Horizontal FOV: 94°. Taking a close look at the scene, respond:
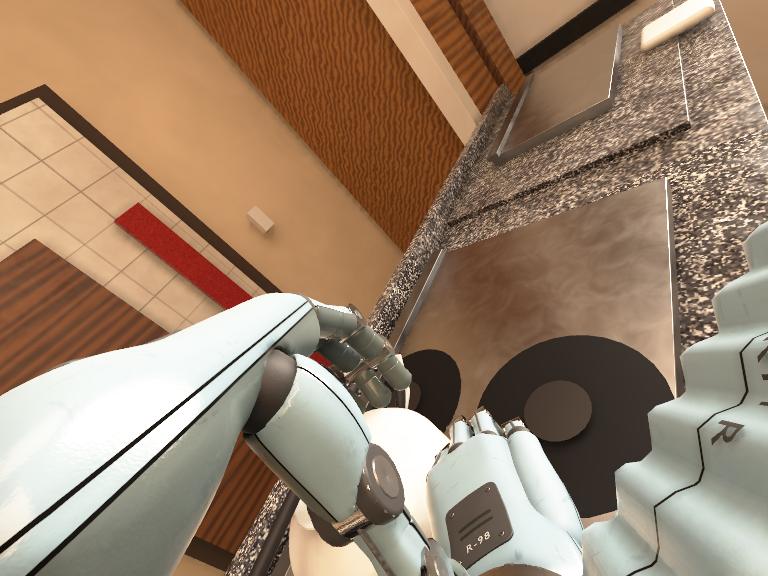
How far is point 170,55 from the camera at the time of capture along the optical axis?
6.006ft

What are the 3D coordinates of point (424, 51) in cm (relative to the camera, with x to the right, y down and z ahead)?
(16.5, -96.6, 147.2)

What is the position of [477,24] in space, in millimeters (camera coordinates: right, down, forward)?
(474, -1334, 1825)

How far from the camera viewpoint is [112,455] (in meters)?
0.053

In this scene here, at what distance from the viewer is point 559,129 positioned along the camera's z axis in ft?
3.563

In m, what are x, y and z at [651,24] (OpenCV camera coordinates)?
(0.838, -0.826, 1.129)

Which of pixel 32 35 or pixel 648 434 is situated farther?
pixel 32 35

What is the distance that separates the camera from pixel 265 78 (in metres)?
1.999

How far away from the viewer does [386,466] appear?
0.387 ft

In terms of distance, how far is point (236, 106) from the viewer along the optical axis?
2.017m

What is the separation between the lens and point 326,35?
5.539 feet

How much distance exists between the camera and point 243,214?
6.295 ft

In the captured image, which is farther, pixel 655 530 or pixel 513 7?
pixel 513 7

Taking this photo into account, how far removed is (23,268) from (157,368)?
1639 mm

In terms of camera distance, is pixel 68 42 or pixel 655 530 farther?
pixel 68 42

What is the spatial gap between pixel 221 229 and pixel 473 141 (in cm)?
127.6

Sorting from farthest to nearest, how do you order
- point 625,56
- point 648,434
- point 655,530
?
point 625,56 → point 648,434 → point 655,530

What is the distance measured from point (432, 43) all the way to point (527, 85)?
1.421ft

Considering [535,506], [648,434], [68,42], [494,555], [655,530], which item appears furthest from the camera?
[68,42]

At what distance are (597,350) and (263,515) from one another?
0.647m

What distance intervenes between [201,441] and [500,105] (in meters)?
1.917

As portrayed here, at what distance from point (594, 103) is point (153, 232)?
164.0 centimetres

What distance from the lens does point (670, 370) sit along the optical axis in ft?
1.415
